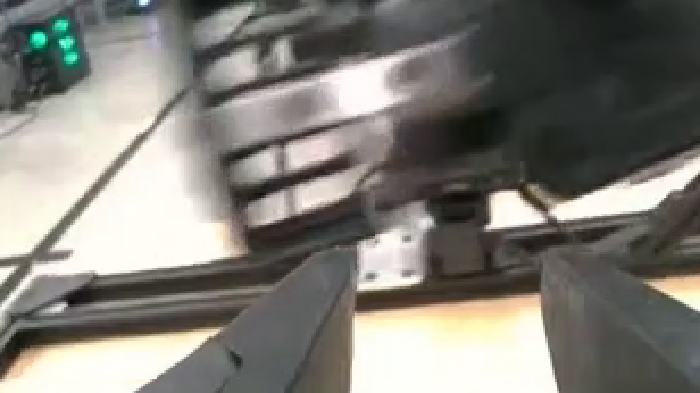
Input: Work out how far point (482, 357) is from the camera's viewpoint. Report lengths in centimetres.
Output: 50.3 centimetres
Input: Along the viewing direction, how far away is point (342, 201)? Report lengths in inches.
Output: 5.9 inches
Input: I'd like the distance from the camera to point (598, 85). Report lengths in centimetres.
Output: 13.3 centimetres
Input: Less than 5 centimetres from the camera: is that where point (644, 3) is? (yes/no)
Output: No
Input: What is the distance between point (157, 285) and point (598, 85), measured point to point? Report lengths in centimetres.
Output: 55.7 centimetres
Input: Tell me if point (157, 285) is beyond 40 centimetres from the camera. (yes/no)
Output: Yes
